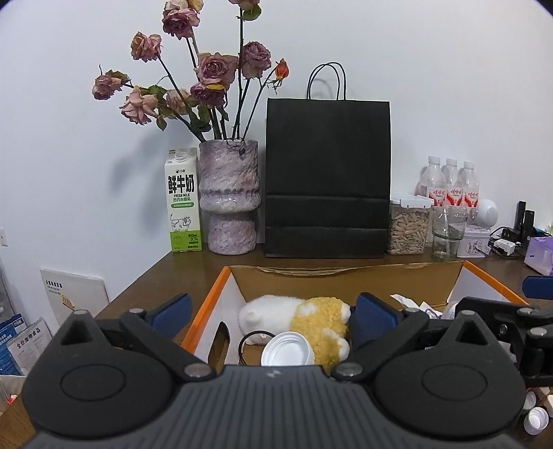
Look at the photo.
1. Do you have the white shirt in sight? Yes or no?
No
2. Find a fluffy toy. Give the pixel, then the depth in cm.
(297, 319), 23 centimetres
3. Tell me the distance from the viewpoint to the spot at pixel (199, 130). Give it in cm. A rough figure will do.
~48 centimetres
